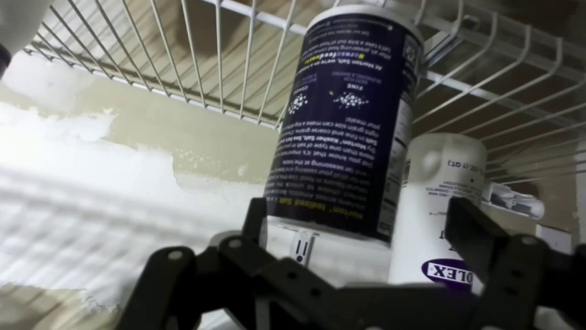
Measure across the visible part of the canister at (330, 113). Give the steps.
Actual size ~ 7.7 cm
Opposite edges: (287, 104), (409, 131)
Apparent size = sqrt((409 - 287)**2 + (131 - 104)**2) = 125 px
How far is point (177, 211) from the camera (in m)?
0.467
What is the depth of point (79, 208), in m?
0.443
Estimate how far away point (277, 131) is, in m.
0.511
